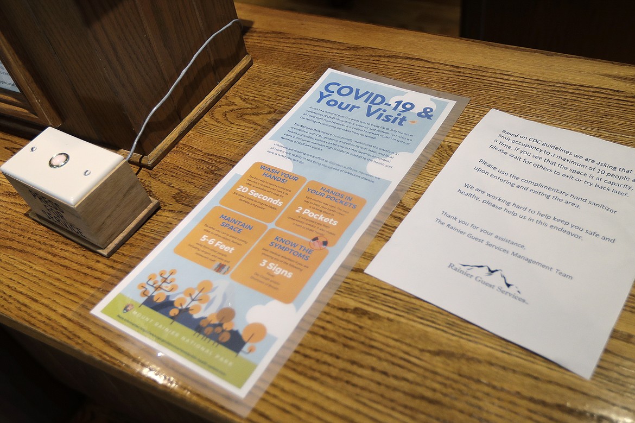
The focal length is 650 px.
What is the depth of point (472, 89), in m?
0.70
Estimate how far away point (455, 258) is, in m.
0.56
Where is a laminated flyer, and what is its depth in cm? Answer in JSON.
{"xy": [277, 226], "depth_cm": 59.9}
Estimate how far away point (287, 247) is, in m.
0.58
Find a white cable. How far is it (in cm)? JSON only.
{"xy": [175, 85], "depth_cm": 66.9}
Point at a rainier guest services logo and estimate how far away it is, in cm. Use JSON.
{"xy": [489, 279], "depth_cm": 54.5}
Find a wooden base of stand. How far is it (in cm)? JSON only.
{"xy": [115, 242], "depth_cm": 60.2}
